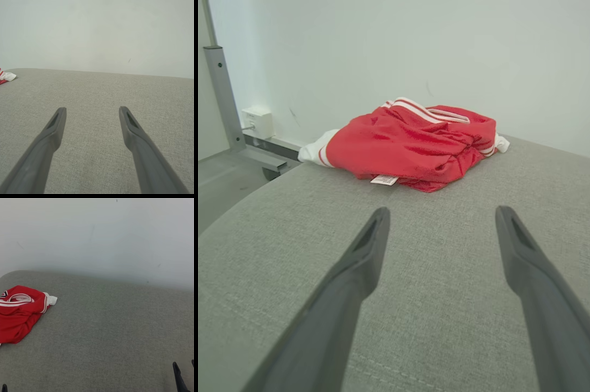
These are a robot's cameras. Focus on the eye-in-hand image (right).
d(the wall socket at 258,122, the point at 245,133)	8.2 cm
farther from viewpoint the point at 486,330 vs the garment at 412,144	the garment at 412,144
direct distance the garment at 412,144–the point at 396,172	4.4 cm
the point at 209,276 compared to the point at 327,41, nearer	the point at 209,276
